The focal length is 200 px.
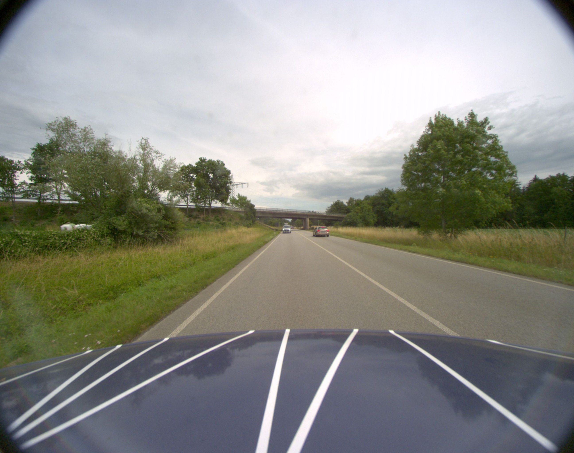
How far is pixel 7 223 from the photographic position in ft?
102

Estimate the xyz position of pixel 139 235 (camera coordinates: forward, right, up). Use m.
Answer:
(11.61, -8.58, -0.36)

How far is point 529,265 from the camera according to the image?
24.6 feet

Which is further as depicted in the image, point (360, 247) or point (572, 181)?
point (572, 181)

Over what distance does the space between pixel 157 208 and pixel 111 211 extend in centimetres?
245

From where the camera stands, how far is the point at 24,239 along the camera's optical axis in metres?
8.00

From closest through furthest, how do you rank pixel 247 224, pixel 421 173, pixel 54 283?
pixel 54 283, pixel 421 173, pixel 247 224

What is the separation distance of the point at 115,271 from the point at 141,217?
5.42 meters

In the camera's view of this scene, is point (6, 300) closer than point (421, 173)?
Yes

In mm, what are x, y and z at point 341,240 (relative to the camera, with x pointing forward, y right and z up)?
(21488, 5699, -1221)

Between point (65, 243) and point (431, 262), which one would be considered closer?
point (431, 262)

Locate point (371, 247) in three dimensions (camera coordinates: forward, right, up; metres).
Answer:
(14.32, 5.89, -1.32)

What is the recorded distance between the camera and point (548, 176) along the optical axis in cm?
6196

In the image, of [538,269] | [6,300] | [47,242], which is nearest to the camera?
[6,300]

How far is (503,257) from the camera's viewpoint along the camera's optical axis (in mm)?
8637

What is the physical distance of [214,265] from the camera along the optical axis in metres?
8.35

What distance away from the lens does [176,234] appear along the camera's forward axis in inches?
664

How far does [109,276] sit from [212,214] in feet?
159

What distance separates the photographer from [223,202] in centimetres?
5175

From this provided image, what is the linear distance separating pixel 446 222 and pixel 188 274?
58.2 ft

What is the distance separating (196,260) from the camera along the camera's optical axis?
10590mm

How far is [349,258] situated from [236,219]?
4855 cm

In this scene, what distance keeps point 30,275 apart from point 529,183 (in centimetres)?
10575
